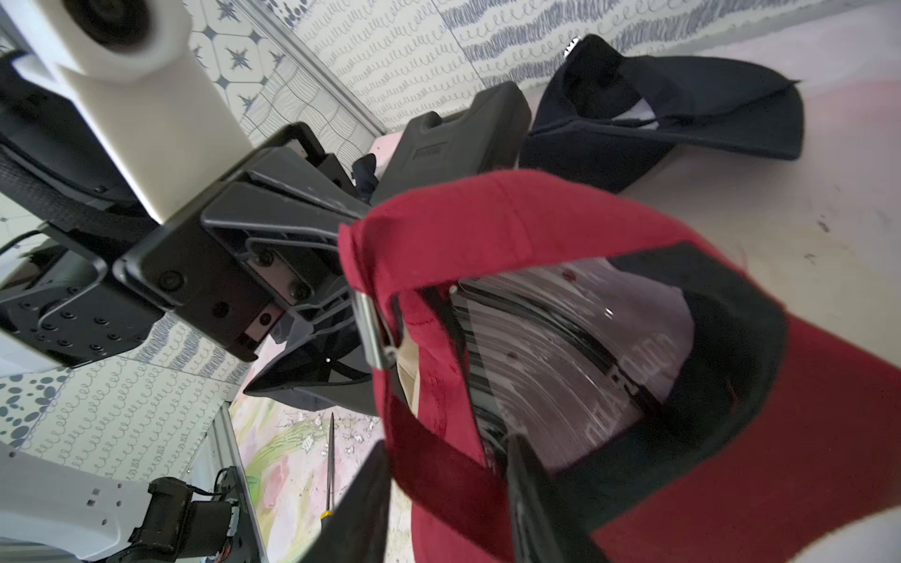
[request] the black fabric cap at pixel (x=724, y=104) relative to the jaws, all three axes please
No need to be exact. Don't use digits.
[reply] Right twenty-three centimetres / up nine centimetres / forward twenty-three centimetres
